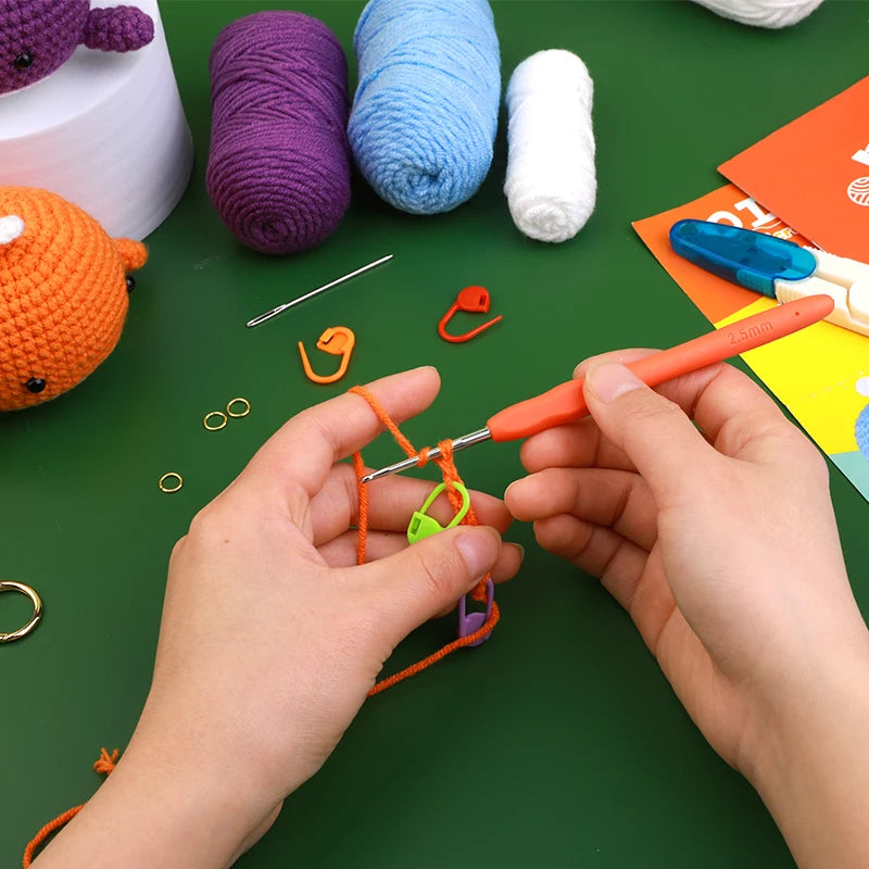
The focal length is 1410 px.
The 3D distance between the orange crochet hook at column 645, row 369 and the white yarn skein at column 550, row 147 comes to 4.6 in.
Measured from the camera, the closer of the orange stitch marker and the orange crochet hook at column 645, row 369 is the orange crochet hook.
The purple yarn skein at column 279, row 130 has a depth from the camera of 18.5 in.
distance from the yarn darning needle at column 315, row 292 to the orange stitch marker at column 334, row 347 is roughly 1.0 in
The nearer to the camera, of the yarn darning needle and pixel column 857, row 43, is the yarn darning needle.
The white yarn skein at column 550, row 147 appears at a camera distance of 18.9 in.
